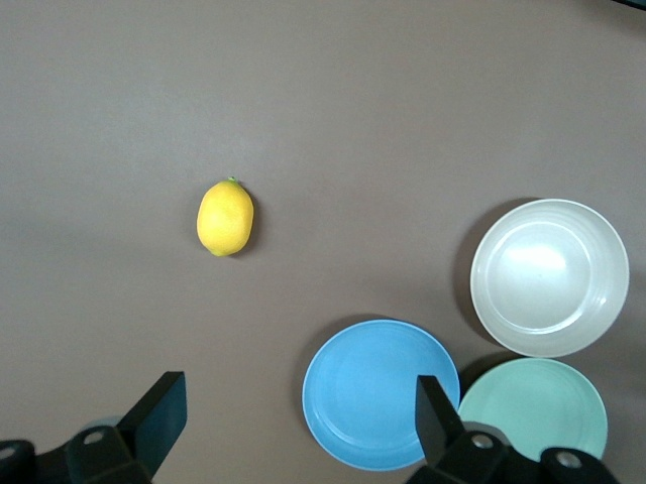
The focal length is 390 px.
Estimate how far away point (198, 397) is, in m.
0.512
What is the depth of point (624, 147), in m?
0.489
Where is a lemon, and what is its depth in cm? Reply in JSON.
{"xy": [225, 216], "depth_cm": 43.4}
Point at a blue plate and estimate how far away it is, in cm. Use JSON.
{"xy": [359, 385], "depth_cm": 50.6}
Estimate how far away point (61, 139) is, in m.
0.479
